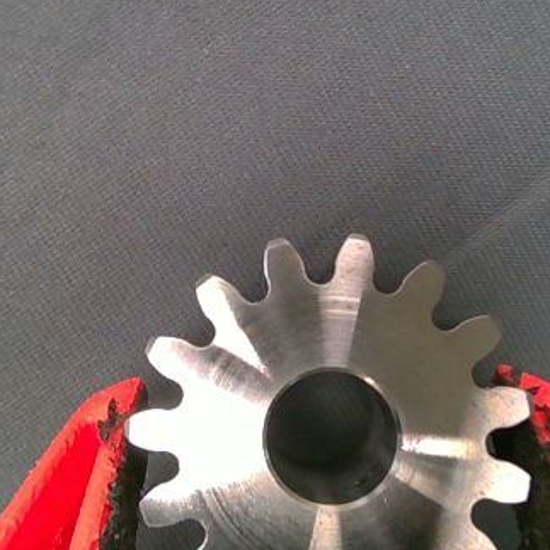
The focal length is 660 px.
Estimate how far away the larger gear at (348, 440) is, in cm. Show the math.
Actual size ≈ 4.2 cm
Opposite edges: (131, 440), (486, 440)
Size in the image = 486 − 131 = 355 px
Depth = focal length × actual size ÷ size in the image = 660 × 4.2 ÷ 355 = 7.8 cm
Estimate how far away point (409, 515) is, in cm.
7.5
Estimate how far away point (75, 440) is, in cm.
7.4
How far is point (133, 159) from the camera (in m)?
0.112
